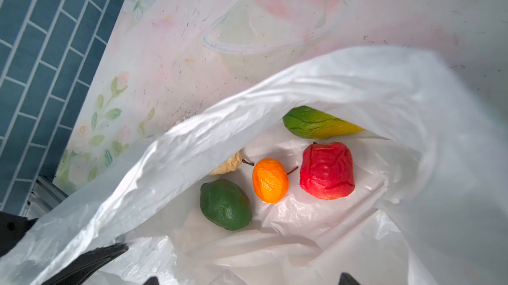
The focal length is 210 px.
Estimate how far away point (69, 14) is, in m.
0.516
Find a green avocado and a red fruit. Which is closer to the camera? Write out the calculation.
Green avocado: at (225, 204), depth ≈ 29.6 cm
Red fruit: at (326, 181), depth ≈ 26.3 cm
Comparison: 26.3 < 29.6
Answer: red fruit
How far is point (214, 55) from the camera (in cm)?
42.7
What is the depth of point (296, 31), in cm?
36.9
